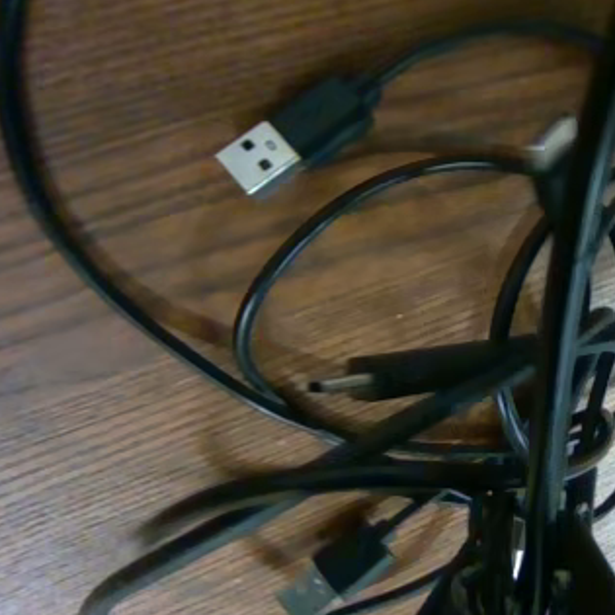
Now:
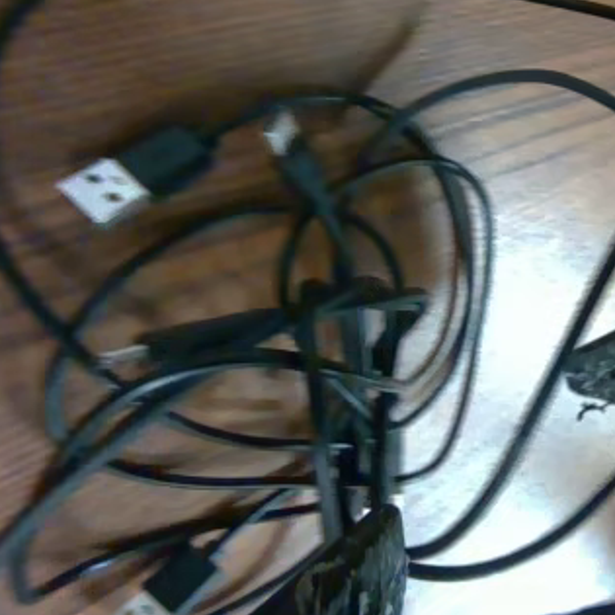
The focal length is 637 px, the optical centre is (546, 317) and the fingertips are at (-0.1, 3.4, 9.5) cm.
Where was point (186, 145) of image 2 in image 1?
[342, 98]
